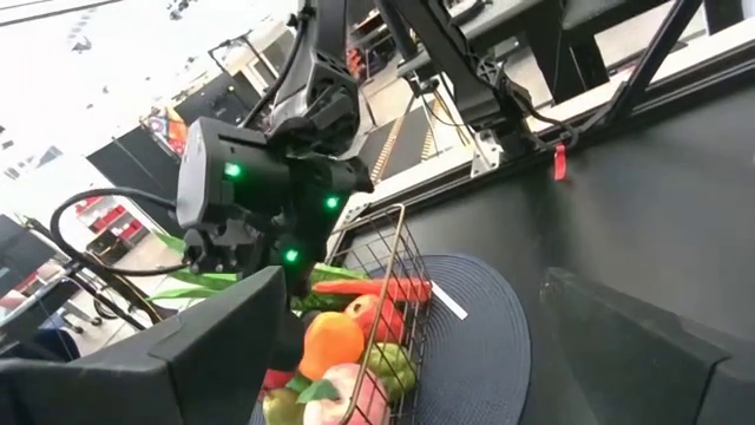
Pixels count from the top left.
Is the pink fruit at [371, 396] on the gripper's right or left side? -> left
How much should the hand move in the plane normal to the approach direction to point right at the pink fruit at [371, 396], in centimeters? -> 2 centimeters left, 20 centimeters down
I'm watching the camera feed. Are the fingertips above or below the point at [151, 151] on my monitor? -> below
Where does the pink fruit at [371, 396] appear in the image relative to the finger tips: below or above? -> below
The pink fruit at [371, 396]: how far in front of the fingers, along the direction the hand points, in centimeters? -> approx. 16 centimeters
